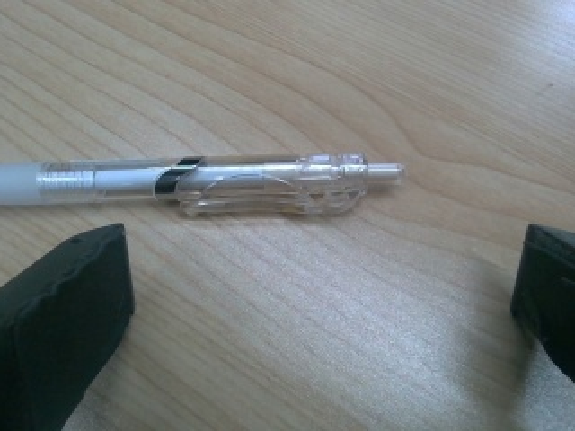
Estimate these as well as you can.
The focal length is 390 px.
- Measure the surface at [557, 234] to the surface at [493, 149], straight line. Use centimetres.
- 4.8 cm.
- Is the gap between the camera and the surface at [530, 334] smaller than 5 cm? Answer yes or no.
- No.
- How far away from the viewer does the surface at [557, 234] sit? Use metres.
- 0.076 m.
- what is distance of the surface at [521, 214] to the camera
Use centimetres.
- 10.8 cm.
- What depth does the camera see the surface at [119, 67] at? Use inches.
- 5.3 in.
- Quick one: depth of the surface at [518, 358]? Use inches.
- 3.6 in.
